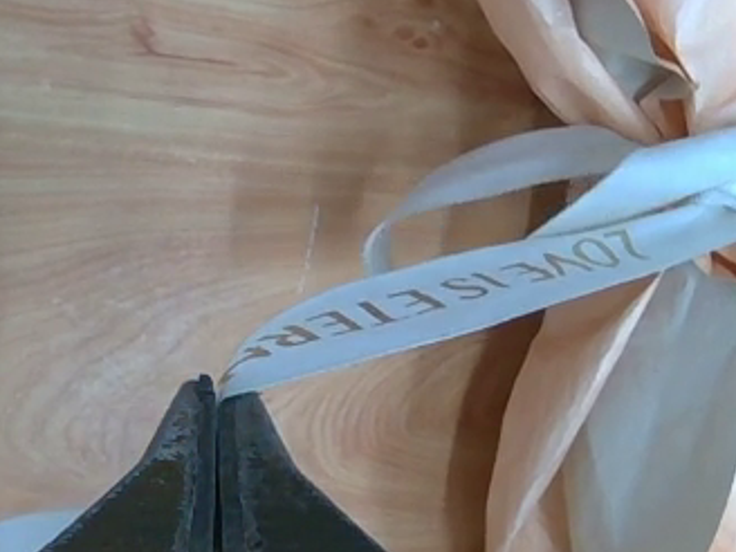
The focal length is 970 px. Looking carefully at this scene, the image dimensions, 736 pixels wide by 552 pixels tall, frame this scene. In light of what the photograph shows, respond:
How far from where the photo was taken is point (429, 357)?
0.888ft

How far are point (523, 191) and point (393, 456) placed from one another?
0.268ft

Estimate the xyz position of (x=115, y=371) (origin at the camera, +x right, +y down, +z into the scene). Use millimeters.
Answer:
(-60, 22, 222)

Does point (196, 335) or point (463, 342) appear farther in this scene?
point (463, 342)

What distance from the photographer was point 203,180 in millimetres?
230

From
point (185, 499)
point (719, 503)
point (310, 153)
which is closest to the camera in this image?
point (185, 499)

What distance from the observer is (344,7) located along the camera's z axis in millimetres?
247

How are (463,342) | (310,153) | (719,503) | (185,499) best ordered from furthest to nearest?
(463,342), (310,153), (719,503), (185,499)

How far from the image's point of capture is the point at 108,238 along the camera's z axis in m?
0.219

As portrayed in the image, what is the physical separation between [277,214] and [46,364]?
0.222ft

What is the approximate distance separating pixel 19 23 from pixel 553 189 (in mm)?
152

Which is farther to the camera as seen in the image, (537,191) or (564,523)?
(537,191)

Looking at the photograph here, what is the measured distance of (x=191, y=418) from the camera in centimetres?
12.4

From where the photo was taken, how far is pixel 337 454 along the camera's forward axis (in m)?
0.256

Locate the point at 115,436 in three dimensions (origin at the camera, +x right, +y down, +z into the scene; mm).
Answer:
(-60, 38, 224)

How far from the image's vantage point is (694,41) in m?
0.215

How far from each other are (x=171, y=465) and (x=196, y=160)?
13.5 cm

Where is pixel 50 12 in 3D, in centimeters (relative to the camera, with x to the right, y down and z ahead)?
(-7.1, -5.9, 20.8)

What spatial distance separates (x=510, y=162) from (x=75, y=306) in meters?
0.104

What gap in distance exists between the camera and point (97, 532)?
0.284ft

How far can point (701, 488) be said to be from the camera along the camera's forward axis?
0.744 ft

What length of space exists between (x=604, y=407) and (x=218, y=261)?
0.100 m

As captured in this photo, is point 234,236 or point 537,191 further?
point 537,191
